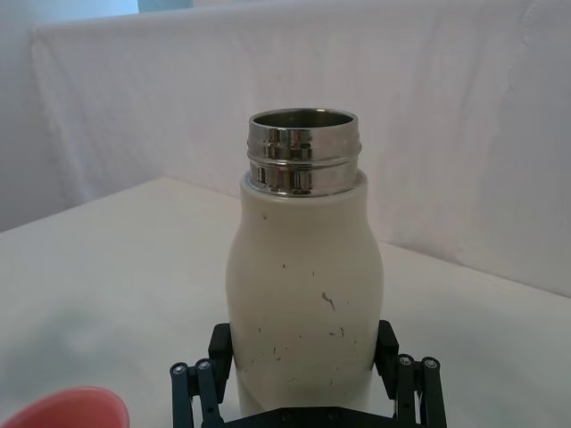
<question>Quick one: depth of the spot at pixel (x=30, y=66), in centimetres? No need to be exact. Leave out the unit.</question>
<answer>82</answer>
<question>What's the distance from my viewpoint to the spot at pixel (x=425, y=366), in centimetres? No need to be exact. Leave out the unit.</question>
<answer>15</answer>
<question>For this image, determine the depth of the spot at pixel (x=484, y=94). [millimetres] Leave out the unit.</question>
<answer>335</answer>
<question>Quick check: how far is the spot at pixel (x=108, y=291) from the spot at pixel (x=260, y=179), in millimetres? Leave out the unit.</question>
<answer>361</answer>
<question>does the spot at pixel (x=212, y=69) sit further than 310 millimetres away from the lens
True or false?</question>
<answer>true</answer>
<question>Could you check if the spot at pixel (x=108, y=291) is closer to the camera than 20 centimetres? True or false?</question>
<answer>false</answer>
